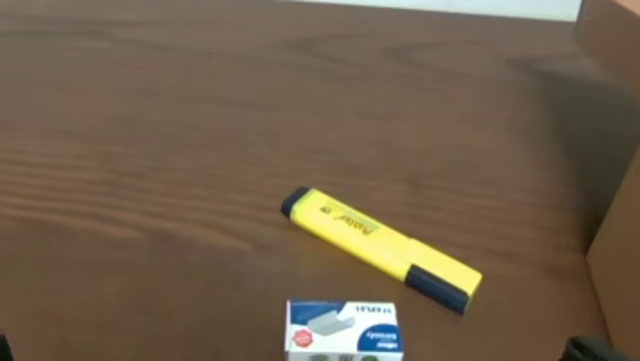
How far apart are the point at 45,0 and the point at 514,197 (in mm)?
481

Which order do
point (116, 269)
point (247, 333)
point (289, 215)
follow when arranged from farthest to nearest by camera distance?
point (289, 215), point (116, 269), point (247, 333)

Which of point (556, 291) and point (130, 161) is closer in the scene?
point (556, 291)

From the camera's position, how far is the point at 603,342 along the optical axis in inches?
11.83

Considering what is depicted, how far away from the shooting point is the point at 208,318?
0.29 metres

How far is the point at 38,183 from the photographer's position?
0.36m

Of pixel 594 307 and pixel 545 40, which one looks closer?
pixel 594 307

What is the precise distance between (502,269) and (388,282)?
0.07 m

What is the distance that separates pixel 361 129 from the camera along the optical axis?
0.43 meters

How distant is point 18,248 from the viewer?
315mm

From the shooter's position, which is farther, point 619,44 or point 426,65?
point 426,65

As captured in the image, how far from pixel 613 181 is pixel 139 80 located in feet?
1.17

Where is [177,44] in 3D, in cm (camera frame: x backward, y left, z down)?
(-51.3, 12.8, -12.2)

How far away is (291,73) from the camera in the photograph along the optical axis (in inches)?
19.13

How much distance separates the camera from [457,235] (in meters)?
0.35

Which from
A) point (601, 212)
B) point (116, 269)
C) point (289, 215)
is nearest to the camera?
point (116, 269)

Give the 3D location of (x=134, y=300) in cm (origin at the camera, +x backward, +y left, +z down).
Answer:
(-29.5, 9.5, 6.1)

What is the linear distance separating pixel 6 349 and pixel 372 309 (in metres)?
0.21

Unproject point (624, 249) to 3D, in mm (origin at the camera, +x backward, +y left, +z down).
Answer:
(-298, -149, 34)

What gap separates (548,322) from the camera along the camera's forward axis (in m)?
0.31

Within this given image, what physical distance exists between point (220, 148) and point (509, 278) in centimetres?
20.0

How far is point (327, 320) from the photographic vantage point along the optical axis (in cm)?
27.7

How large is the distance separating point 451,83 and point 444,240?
187 mm
